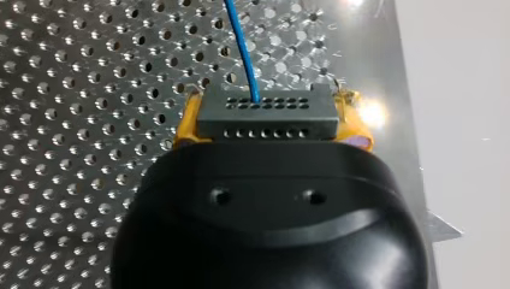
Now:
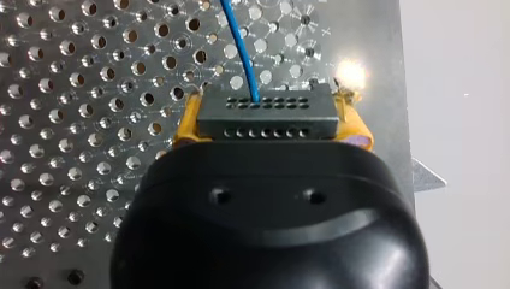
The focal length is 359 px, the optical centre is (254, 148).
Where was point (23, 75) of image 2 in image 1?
[97, 145]
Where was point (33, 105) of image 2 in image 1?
[103, 170]
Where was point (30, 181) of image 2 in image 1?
[97, 233]
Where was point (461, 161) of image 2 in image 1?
[474, 213]
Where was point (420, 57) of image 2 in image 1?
[429, 123]
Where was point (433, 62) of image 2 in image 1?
[442, 126]
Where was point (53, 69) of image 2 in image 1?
[121, 140]
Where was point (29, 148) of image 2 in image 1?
[98, 206]
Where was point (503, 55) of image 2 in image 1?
[505, 119]
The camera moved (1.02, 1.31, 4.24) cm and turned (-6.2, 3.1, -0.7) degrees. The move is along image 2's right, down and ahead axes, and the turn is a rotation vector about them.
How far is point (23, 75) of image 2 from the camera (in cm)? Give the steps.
Match in image 1: (97, 145)
Lens distortion: small
With the camera's turn undone = (97, 145) rotated by (6.2, -3.1, 0.7) degrees = (72, 103)
Parallax in x = 72 - 23 = 49 px
Pixels from centre = 72 - 254 = -182 px
Depth = (focal length · move right - pixels from centre · move ahead) / parallax = (359 · 1.02 - (-182) · 4.24) / 49 = (366.18 - (-771.68)) / 49 = 1137.86 / 49 = 23.2 cm
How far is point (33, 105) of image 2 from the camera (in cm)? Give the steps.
Match in image 1: (103, 170)
Lens distortion: small
With the camera's turn undone = (103, 170) rotated by (6.2, -3.1, 0.7) degrees = (80, 129)
Parallax in x = 80 - 33 = 47 px
Pixels from centre = 80 - 254 = -174 px
Depth = (focal length · move right - pixels from centre · move ahead) / parallax = (359 · 1.02 - (-174) · 4.24) / 47 = (366.18 - (-737.76)) / 47 = 1103.94 / 47 = 23.5 cm
